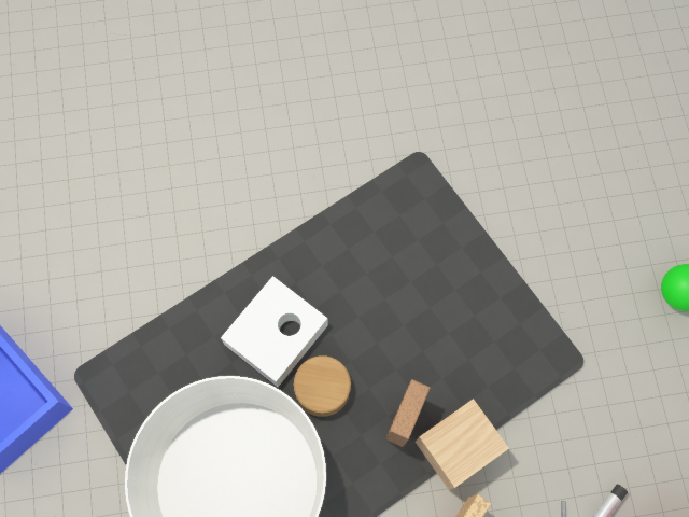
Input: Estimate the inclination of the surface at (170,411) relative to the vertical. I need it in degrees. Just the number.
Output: 4
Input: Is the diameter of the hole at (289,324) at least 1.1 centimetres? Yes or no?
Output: yes
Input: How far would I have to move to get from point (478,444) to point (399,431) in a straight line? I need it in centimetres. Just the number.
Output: 6.7
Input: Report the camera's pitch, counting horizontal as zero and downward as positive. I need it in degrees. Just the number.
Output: 72
